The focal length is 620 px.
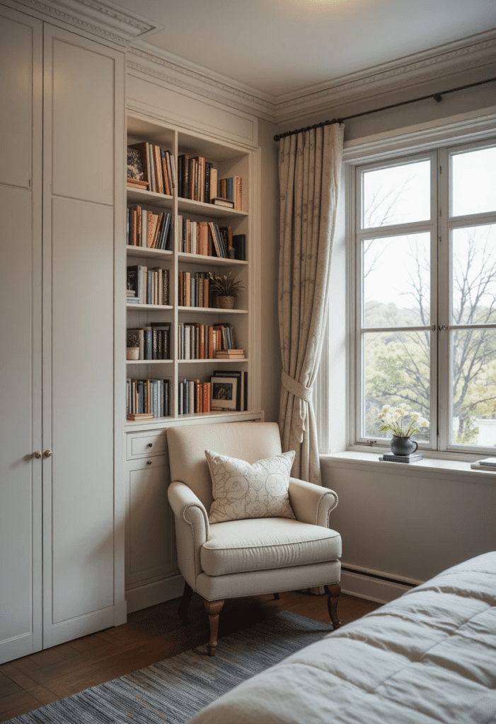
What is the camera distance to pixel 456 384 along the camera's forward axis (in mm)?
3594

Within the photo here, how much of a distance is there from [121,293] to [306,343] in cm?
125

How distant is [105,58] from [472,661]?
3033 millimetres

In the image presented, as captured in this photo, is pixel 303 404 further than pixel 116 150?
Yes

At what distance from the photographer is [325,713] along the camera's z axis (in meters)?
1.11

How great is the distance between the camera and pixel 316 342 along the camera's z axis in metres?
3.83

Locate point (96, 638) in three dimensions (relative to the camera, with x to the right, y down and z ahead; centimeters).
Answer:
(-74, 134, 300)

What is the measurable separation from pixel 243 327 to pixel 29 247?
64.7 inches

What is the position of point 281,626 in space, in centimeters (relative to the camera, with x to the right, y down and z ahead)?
(17, 135, 315)

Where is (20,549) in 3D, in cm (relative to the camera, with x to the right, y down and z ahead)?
(-101, 84, 275)

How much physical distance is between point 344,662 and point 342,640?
0.13 meters

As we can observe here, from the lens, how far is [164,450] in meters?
3.47

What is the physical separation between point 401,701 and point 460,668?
19 cm

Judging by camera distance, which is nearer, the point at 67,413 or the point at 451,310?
the point at 67,413

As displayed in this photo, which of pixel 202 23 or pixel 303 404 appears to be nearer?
pixel 202 23

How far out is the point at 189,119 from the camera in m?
3.67

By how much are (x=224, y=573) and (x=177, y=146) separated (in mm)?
2411

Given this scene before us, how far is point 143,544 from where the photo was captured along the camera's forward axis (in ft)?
11.1

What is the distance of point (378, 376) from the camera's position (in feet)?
12.9

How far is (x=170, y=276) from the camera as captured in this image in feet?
12.1

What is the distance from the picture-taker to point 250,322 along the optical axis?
4.05 meters
